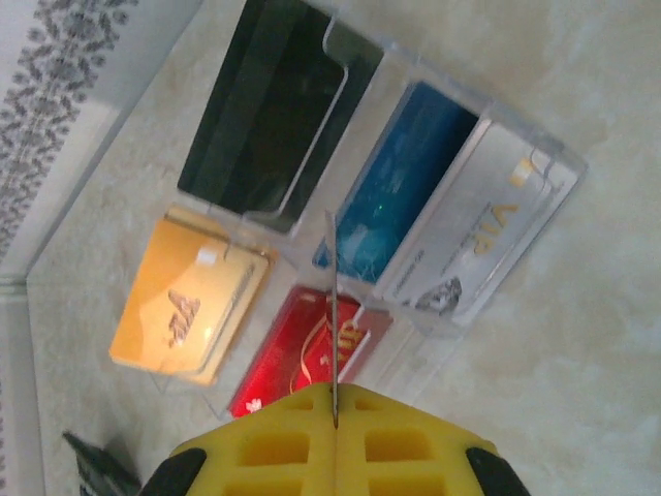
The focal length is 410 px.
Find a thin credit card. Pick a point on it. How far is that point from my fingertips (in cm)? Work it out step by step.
Where the fingertips would meet: at (333, 405), depth ≈ 9.3 cm
Thin credit card: at (414, 154), depth ≈ 16.2 cm
Ahead = object depth - fingertip depth = 16.2 - 9.3 = 6.9 cm
Right of the fingertips ≈ 3.3 cm
Down from the fingertips ≈ -7.4 cm
Straight-line distance = √(ahead² + right² + down²) = √(6.9² + 3.3² + (-7.4)²) = 10.6 cm
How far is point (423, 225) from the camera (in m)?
0.169
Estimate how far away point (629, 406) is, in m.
0.162
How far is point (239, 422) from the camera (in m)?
0.072
